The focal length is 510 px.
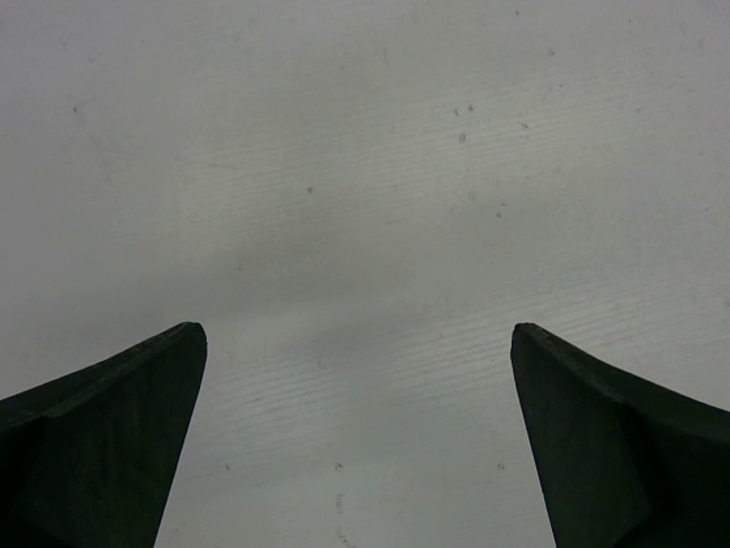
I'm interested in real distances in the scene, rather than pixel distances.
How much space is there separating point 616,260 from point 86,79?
0.963 feet

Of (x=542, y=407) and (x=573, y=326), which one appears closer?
(x=542, y=407)

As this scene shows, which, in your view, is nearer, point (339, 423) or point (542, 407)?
point (542, 407)

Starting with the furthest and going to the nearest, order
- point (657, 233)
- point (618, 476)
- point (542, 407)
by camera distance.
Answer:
1. point (657, 233)
2. point (542, 407)
3. point (618, 476)

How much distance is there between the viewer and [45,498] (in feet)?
0.260

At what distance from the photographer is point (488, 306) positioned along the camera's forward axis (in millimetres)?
278

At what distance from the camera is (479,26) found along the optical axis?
263 millimetres

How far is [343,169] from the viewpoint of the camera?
0.876 feet

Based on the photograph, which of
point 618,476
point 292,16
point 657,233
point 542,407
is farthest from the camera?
point 657,233

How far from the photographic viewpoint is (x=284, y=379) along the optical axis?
0.911 ft

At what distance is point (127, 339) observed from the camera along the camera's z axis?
0.272 meters

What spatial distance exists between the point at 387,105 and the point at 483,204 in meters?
0.072

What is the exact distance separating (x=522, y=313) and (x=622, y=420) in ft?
0.664

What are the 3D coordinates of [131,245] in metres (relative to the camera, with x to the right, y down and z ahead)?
(-0.121, -0.015, 0.266)

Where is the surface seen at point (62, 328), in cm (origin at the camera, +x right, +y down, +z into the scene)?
(-15.9, 2.9, 26.9)

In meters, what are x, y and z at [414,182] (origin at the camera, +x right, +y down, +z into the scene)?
(0.026, -0.048, 0.269)

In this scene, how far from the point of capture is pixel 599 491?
3.60 inches

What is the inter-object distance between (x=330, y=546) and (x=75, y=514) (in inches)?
9.25

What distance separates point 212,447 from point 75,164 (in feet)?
0.541

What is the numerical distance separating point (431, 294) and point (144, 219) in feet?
0.508

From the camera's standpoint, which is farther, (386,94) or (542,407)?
(386,94)

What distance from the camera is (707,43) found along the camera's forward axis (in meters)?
0.268

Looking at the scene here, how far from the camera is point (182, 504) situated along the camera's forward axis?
28.3 centimetres
